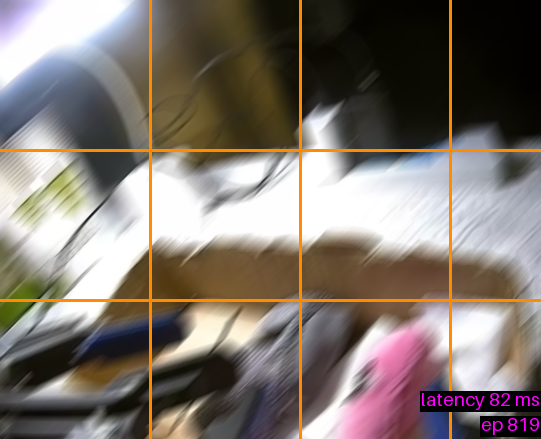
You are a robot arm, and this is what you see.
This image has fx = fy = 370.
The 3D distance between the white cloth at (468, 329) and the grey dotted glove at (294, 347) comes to 0.098 m.
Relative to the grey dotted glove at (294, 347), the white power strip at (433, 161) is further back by 0.115 m.
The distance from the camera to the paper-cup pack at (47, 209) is 0.395 m.
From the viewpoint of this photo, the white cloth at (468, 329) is 0.155 m away.
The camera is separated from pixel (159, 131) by 0.559 m.
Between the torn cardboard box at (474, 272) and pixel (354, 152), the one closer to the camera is the torn cardboard box at (474, 272).
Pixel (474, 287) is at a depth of 0.166 m.
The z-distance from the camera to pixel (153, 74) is 0.508 m.
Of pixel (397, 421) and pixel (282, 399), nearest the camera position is pixel (397, 421).
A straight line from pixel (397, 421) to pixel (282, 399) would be 0.075 m long.
